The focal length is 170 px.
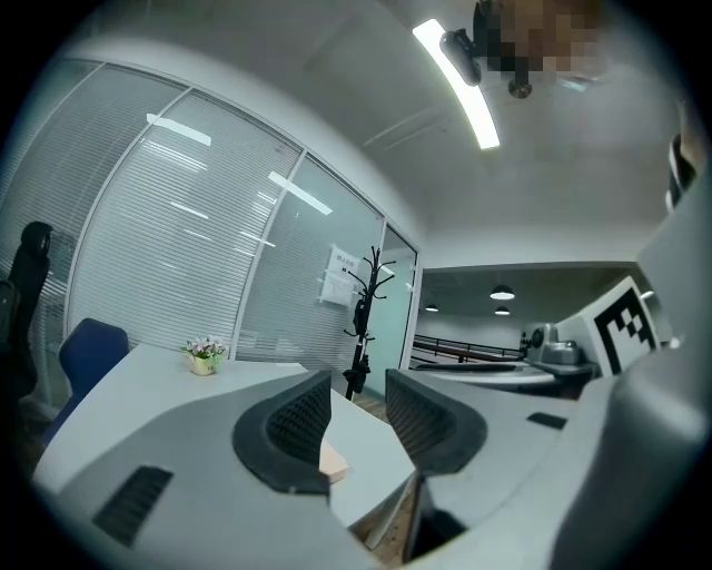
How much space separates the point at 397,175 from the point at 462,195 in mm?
1182

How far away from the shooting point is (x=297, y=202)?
112.6 centimetres

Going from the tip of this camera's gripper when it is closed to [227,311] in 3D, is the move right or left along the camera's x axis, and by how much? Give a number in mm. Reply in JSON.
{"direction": "left", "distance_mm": 755}

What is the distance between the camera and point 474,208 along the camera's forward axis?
2.10 meters

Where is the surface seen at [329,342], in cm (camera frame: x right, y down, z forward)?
(-22.7, 46.8, 130.7)

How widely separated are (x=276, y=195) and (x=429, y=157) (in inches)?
92.21

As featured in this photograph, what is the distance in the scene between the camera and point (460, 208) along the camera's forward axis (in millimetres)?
2276

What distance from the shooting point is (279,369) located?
2.943ft

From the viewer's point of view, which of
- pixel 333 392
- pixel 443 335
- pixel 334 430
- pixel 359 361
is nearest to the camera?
pixel 334 430

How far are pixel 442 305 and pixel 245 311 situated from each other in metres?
6.45

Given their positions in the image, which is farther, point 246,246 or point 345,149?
point 345,149

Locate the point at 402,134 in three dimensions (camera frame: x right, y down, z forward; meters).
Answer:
(0.572, -1.950, 1.694)

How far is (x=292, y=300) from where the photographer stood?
110.2 cm

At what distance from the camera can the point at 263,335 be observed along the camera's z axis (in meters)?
0.96

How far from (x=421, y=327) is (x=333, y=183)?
6.31m

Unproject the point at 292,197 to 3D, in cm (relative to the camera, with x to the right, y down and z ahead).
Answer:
(-47.9, -63.6, 109.5)

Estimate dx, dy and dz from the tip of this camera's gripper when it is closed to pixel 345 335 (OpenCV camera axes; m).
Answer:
(-0.116, 0.391, 1.310)

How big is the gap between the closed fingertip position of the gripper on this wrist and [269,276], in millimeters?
1063

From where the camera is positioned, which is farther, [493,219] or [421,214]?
[421,214]

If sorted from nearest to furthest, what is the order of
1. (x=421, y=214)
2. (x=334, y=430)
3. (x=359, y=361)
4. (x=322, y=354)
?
(x=334, y=430), (x=359, y=361), (x=322, y=354), (x=421, y=214)

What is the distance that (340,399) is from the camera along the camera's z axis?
0.70 m

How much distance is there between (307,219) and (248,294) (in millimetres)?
677

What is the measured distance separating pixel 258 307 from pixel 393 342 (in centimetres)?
157.7

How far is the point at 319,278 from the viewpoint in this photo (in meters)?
1.26

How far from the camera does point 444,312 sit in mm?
5933

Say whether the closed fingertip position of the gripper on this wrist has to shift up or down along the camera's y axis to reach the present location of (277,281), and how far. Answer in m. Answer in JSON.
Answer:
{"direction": "up", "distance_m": 0.078}

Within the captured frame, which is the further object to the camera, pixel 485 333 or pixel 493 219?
pixel 485 333
